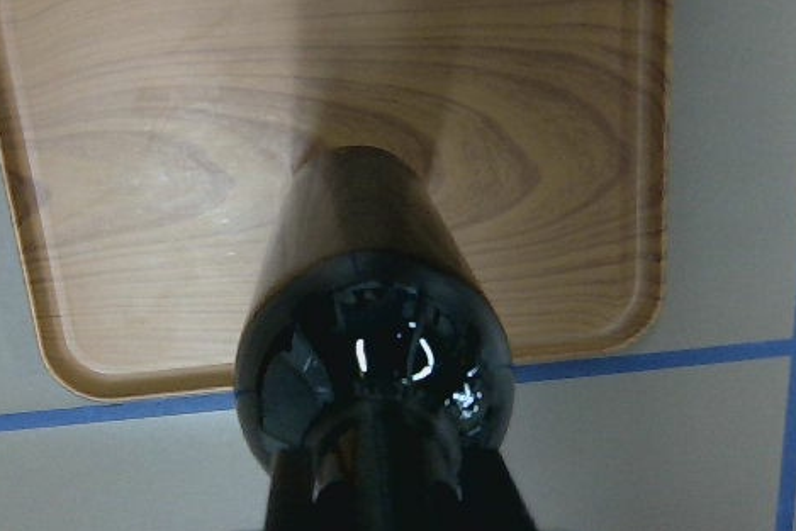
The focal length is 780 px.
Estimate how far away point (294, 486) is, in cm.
14.2
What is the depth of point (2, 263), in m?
0.387
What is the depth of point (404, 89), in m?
0.367
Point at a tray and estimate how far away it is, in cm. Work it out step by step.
Position in the image: (477, 36)
Edge pixels: (4, 173), (663, 113)
Size in the image = √((663 - 4)² + (173 - 113)²) = 662 px
Real size ≈ 31.4 cm
Depth = focal length · real size / size in the image = 780 · 31.4 / 662 = 37.0 cm
